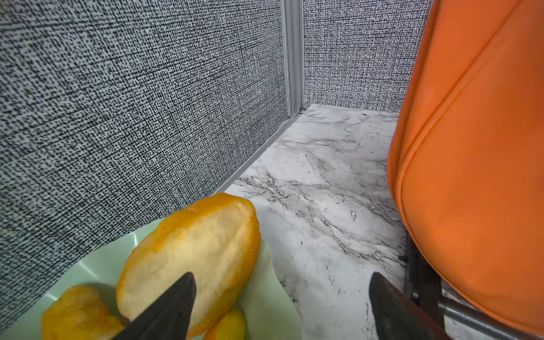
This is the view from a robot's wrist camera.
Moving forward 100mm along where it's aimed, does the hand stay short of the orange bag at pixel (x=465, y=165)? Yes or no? no
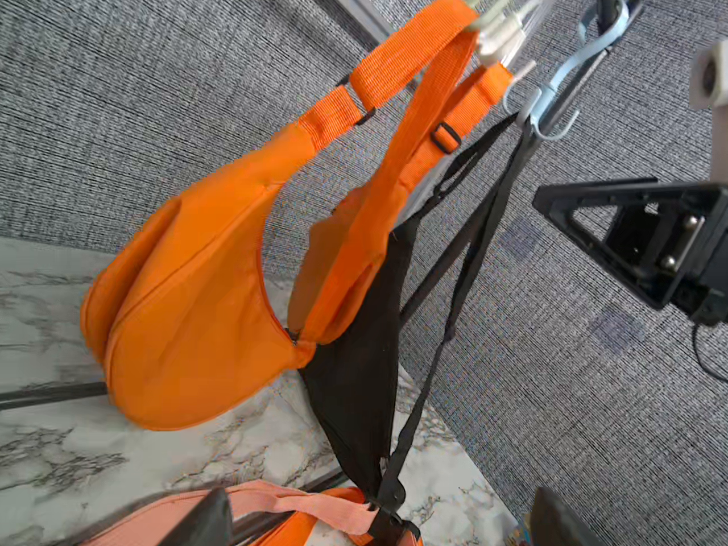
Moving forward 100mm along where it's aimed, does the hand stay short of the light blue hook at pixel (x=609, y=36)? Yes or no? yes
